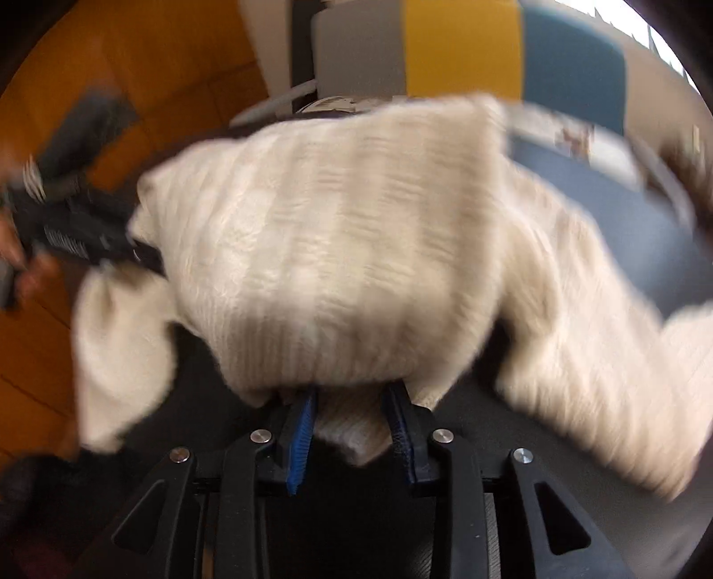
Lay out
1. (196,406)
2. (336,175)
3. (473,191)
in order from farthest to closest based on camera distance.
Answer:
(196,406), (336,175), (473,191)

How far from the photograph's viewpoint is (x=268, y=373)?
0.11 metres

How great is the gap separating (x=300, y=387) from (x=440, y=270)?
7.2 centimetres

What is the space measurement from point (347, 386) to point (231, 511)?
7.1cm

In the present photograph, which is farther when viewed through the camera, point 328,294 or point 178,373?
point 178,373

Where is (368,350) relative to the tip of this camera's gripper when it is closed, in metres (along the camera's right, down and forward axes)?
(0.006, -0.021, -0.030)

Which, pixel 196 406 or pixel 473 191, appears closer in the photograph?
pixel 473 191

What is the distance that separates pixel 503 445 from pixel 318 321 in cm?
10.7

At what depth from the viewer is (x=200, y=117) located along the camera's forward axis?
0.89 meters

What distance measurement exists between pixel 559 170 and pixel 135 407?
0.51 m

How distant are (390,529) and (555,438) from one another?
9.6 centimetres

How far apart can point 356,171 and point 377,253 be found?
0.04m

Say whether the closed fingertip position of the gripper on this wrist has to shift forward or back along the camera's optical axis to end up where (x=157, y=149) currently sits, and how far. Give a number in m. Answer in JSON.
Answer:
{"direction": "forward", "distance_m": 0.652}

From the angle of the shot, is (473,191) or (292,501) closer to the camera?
(473,191)

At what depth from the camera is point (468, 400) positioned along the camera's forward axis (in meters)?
0.12

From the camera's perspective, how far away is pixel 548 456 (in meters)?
0.10

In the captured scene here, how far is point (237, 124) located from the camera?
1.774 feet

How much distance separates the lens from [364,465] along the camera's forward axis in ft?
0.38

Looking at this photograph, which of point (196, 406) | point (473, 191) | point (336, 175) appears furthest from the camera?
point (196, 406)

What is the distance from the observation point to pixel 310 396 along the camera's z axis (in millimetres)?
101

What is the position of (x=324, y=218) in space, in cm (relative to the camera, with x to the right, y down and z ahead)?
(-1.0, -3.6, 10.5)

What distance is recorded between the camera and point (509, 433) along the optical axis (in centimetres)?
11.0

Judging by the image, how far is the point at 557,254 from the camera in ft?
0.49

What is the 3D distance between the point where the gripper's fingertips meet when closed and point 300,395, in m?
0.04

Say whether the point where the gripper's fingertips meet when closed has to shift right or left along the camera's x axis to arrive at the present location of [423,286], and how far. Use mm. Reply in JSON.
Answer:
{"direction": "right", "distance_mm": 24}

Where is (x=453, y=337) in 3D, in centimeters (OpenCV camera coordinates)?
(3.7, 1.0, 9.2)

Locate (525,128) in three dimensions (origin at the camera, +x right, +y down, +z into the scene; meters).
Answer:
(0.442, -0.455, 0.470)
